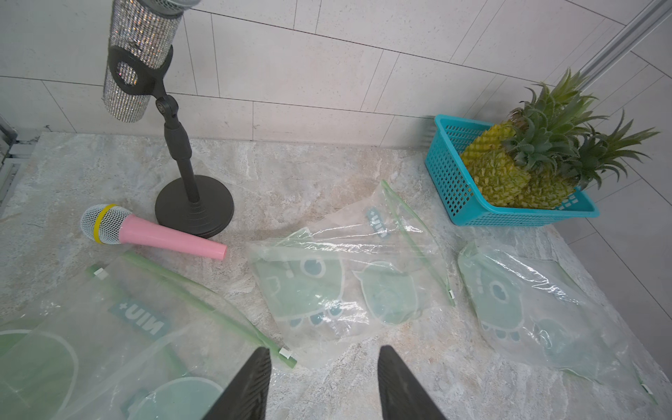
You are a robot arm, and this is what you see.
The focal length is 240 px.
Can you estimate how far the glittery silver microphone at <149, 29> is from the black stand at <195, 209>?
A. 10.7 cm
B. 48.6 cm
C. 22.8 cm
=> C.
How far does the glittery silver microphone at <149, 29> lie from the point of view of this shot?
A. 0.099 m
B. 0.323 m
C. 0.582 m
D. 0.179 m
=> D.
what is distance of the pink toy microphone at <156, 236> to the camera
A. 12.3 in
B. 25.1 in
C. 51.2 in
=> A.
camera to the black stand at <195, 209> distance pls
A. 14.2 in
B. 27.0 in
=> A.
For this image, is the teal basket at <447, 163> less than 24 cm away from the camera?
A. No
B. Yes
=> A.
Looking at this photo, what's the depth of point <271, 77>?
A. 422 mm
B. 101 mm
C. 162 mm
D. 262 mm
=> A.
